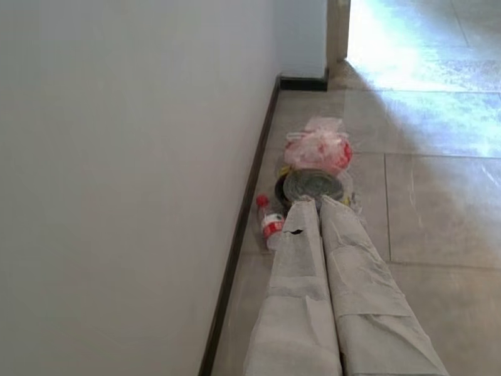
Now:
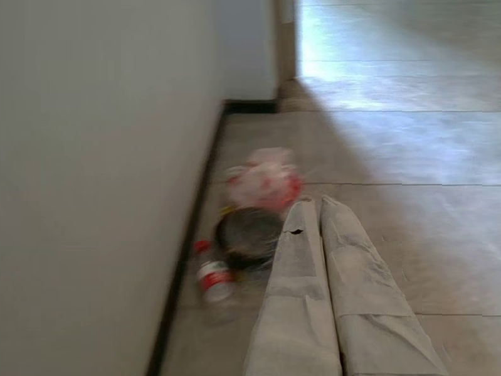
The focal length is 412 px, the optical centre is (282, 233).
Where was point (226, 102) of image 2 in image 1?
[281, 78]
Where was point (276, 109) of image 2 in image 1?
[326, 87]
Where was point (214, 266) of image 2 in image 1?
[275, 217]
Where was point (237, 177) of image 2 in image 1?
[295, 142]
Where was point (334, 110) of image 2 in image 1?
[381, 90]
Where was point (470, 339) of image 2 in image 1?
out of view
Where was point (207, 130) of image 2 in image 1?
[265, 101]
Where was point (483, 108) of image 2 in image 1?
out of view
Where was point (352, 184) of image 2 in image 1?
[399, 155]
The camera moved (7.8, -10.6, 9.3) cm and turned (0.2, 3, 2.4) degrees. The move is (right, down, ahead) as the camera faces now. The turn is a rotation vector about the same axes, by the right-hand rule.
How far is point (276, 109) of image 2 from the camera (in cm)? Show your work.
Same point in image 1: (326, 87)
Lens distortion: small
Without the rotation = (326, 87) rotated by (-0.2, -3, -2.4) degrees = (298, 88)
Shift in x = 298 − 276 = 22 px
Pixels from centre = 298 − 282 = 16 px
Depth = (focal length × move right − pixels from centre × move ahead) ÷ shift = (412 × 7.8 − 16 × 9.3) ÷ 22 = (3213.6 − 148.8) ÷ 22 = 3064.8 ÷ 22 = 139.3 cm
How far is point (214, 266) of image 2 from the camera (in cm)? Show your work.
Same point in image 1: (275, 217)
Lens distortion: small
Without the rotation = (275, 217) rotated by (-0.2, -3, -2.4) degrees = (253, 219)
Shift in y = 219 − 266 = -47 px
Pixels from centre = 219 − 233 = -14 px
Depth = (focal length × move down − pixels from centre × move ahead) ÷ shift = (412 × (-10.6) − (-14) × 9.3) ÷ (-47) = (-4367.2 − (-130.2)) ÷ (-47) = -4237 ÷ (-47) = 90.1 cm
